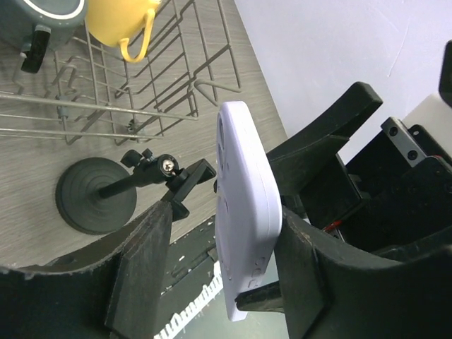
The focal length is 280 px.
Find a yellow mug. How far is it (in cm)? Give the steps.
Position in the image: (114, 20)
Endpoints: (89, 31), (150, 31)
Apparent size = 150 - 89 = 61 px
True size: about 8.8 cm
Depth = focal length * true size / apparent size = 280 * 8.8 / 61 = 40.4 cm
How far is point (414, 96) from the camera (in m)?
0.698
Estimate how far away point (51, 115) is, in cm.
38.2
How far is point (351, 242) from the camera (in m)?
0.188
